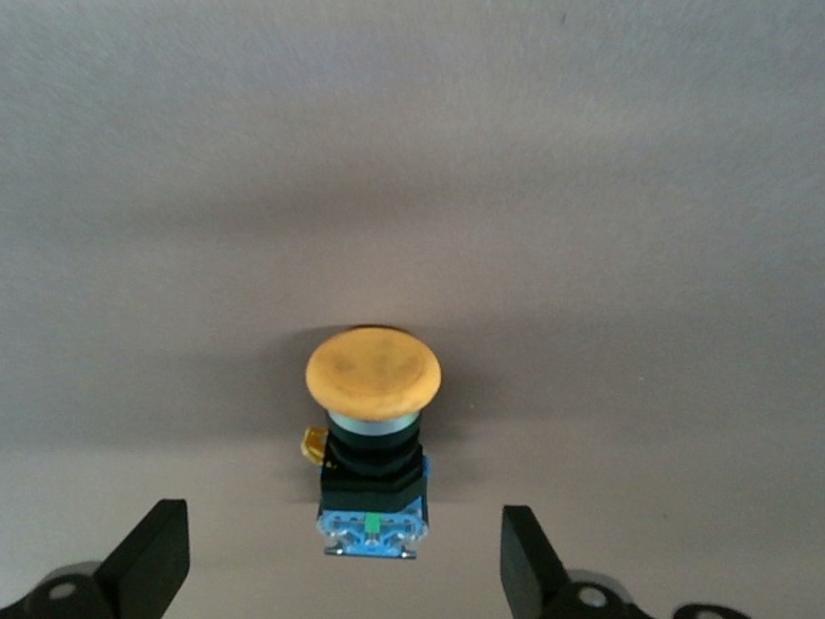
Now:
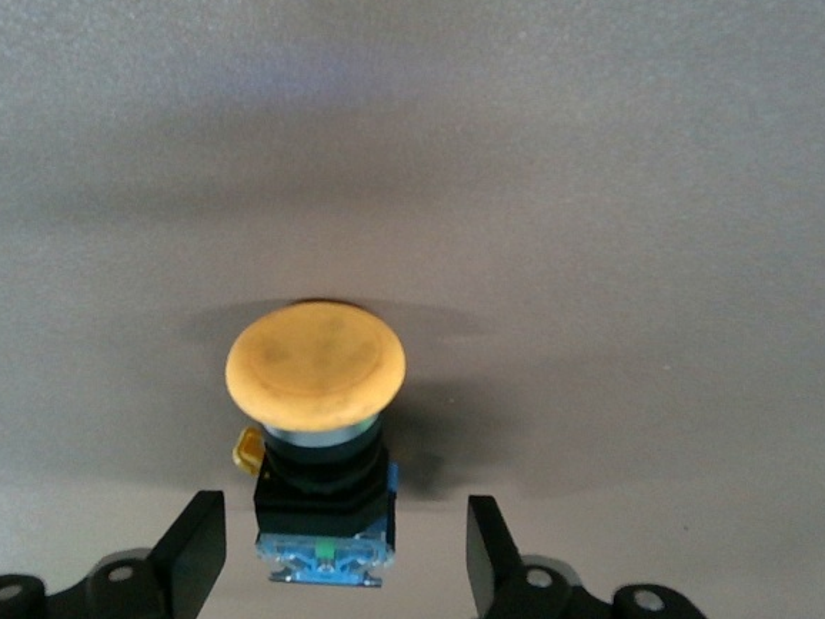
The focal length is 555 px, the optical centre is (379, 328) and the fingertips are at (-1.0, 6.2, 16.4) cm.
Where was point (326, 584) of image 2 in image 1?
[370, 556]
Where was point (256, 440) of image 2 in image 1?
[317, 437]
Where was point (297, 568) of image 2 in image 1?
[348, 542]
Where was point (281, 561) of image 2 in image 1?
[336, 536]
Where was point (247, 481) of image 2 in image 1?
[310, 468]
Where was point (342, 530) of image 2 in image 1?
[389, 507]
